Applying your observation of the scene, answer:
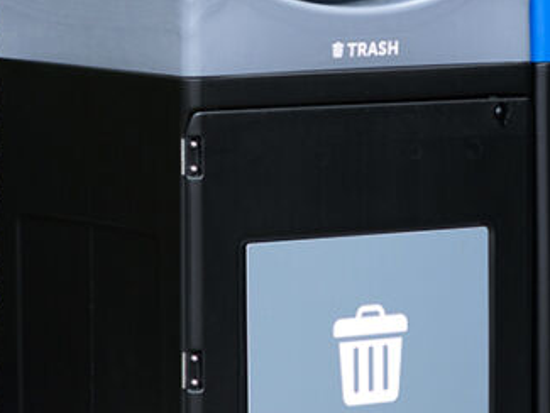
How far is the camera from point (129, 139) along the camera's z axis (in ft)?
12.5

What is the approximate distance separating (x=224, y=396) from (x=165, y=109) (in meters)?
0.50

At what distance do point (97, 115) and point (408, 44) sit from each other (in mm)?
561

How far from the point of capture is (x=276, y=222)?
377 cm

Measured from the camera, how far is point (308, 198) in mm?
3792

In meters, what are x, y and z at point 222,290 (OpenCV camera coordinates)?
(-0.09, 0.14, 3.73)

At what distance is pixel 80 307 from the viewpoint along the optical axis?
13.1 feet

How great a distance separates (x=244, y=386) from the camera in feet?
12.4

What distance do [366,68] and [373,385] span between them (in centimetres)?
56

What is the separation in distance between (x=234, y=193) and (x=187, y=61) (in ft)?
0.80

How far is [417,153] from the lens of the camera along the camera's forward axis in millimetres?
3895

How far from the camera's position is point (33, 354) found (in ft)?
13.7

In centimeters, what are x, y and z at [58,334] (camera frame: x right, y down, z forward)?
(-40, 23, 408)

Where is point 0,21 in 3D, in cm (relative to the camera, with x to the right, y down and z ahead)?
(-51, -35, 413)

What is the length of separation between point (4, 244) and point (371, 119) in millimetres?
804

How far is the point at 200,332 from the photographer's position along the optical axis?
373cm

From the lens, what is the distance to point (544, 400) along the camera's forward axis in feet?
13.4

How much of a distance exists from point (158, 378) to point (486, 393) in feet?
2.05
